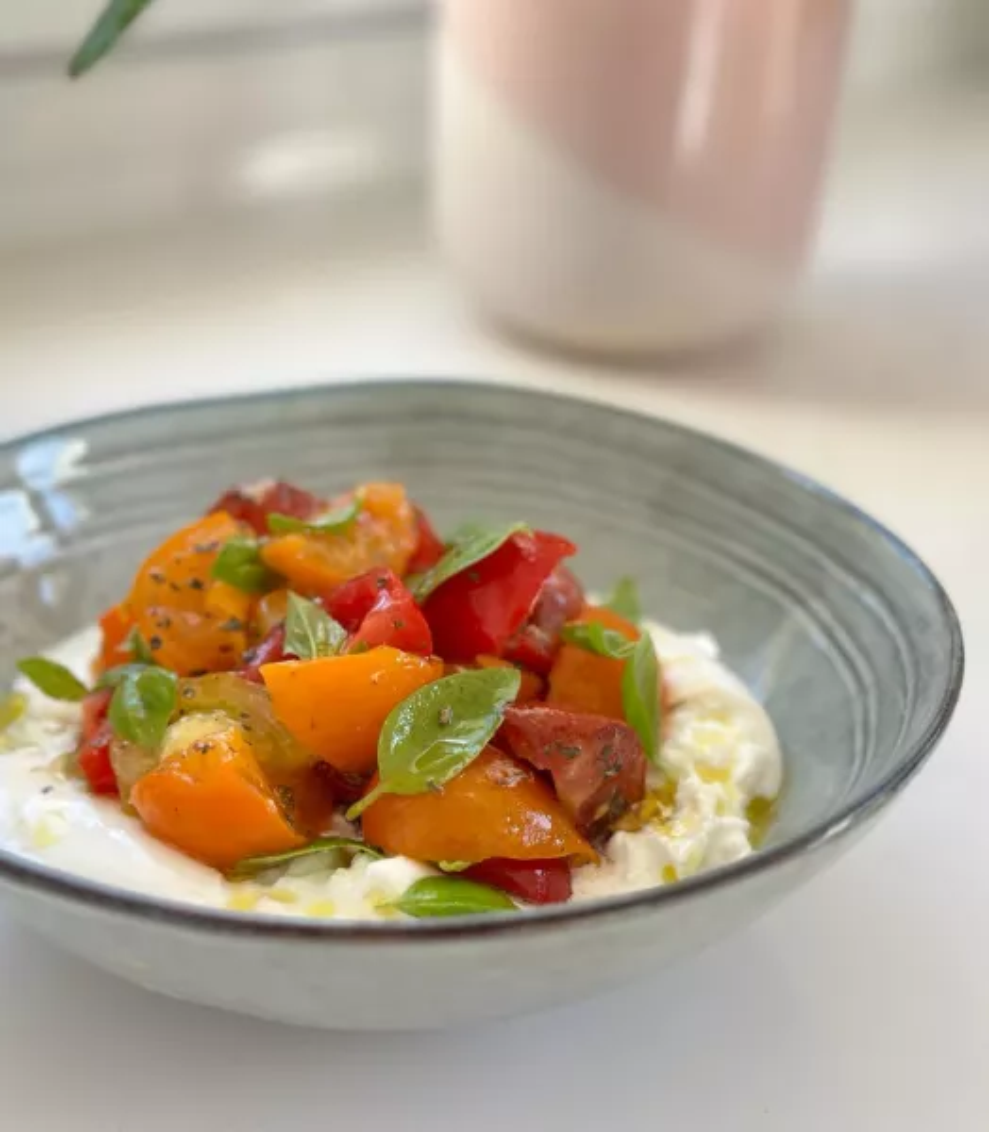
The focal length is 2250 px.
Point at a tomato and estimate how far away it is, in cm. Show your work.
Position in the image: (493, 597)
Opposite edges: (436, 648), (559, 536)
Apparent size = sqrt((559 - 436)^2 + (648 - 536)^2) = 166 px
Physical size: about 3.4 cm
Distance from the camera = focal length * physical size / apparent size = 2250 * 3.4 / 166 = 46.1 cm
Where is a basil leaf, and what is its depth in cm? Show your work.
Position in the image: (440, 731)
Opposite edges: (348, 812), (516, 668)
Apparent size = sqrt((516 - 348)^2 + (812 - 668)^2) = 221 px
Physical size: about 4.2 cm
Distance from the camera = focal length * physical size / apparent size = 2250 * 4.2 / 221 = 42.8 cm
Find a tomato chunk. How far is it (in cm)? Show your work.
Position in the image: (478, 817)
Opposite edges: (363, 819), (569, 817)
Apparent size = sqrt((569 - 363)^2 + (819 - 817)^2) = 206 px
Physical size: about 3.9 cm
Distance from the camera = focal length * physical size / apparent size = 2250 * 3.9 / 206 = 42.6 cm
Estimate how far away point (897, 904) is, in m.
0.466
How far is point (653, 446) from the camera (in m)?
0.561
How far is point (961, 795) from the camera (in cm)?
50.5
